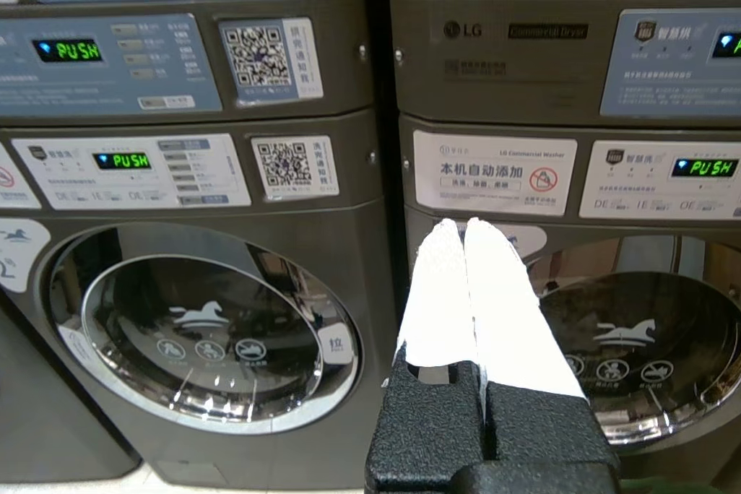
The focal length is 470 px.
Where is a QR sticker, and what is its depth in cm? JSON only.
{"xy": [253, 42], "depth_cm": 51.9}
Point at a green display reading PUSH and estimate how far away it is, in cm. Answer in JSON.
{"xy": [737, 43], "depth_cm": 47.1}
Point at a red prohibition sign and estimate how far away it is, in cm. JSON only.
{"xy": [542, 179], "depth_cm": 58.9}
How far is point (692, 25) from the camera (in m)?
0.46
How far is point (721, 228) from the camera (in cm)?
62.4
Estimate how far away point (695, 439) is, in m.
0.97
